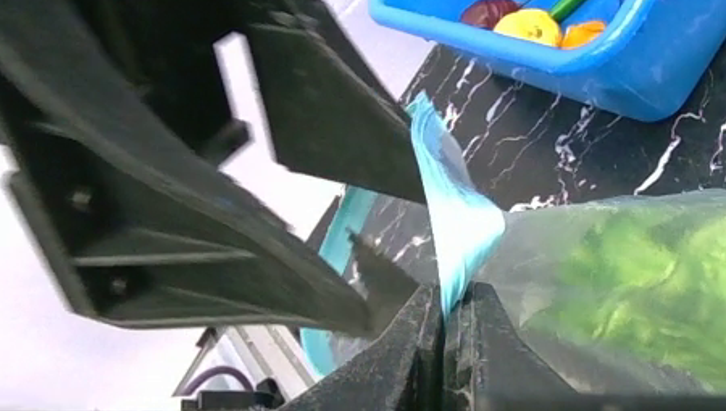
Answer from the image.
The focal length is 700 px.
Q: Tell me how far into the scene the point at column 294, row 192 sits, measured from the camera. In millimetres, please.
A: 787
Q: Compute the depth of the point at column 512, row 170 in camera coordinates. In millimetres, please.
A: 589
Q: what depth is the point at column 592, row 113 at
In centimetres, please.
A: 54.8
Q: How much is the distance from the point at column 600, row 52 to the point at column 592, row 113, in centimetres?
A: 16.1
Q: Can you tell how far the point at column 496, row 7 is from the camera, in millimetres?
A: 627
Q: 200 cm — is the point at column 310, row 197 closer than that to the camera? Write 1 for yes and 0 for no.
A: 1
